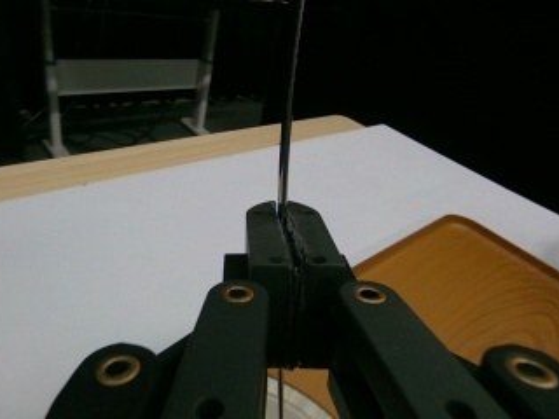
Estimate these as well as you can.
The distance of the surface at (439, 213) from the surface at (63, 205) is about 46 cm.
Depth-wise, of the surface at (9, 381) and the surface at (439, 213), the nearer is the surface at (9, 381).
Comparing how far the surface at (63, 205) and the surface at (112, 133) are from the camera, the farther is the surface at (112, 133).
